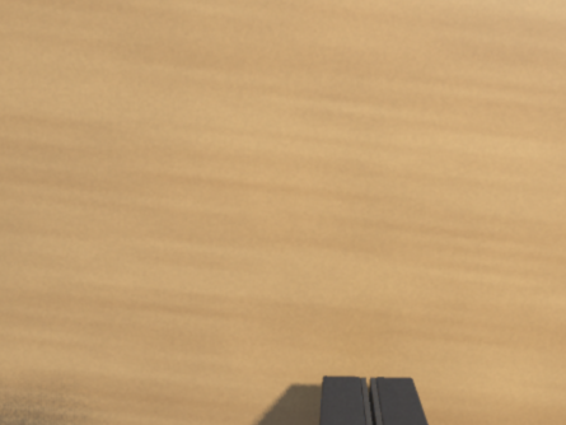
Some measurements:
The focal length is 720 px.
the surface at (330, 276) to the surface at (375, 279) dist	0.8 centimeters.
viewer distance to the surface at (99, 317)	13.0 centimeters.
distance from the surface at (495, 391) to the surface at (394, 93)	5.7 centimeters.
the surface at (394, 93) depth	11.7 centimeters.
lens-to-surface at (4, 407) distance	13.5 centimeters.
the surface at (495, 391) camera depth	12.9 centimeters.
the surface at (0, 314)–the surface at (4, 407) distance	1.8 centimeters.
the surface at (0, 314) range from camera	13.0 centimeters.
